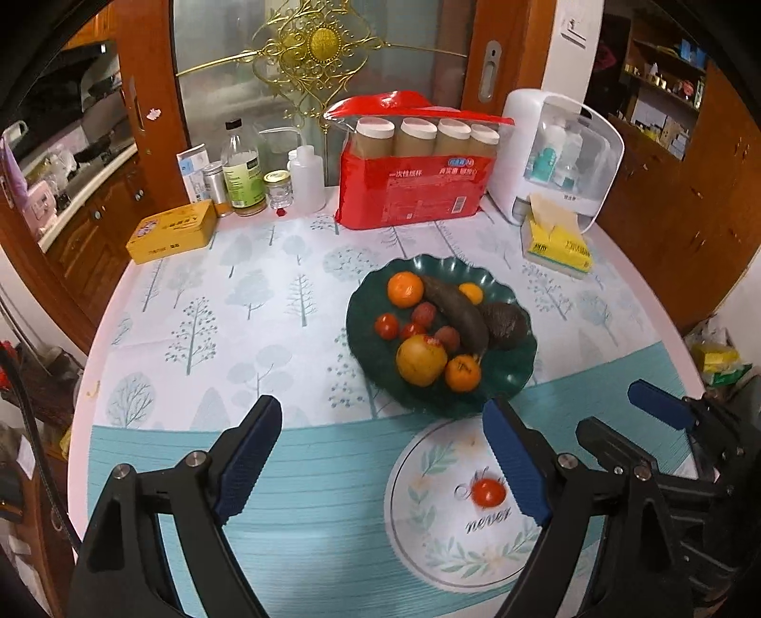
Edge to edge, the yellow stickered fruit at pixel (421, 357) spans 0.050 metres.
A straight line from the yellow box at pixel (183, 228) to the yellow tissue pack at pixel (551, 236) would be 0.651 metres long.
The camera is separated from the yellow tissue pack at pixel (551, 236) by 0.436 metres.
